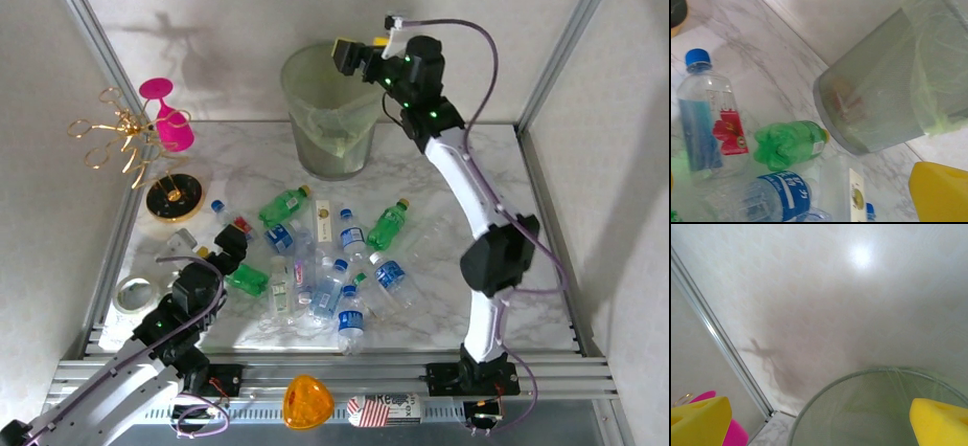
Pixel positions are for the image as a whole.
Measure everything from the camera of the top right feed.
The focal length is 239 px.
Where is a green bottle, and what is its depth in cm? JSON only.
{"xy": [788, 145], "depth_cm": 29.5}
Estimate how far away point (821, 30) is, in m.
0.599
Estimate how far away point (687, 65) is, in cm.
29.0
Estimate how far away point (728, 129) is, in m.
0.252
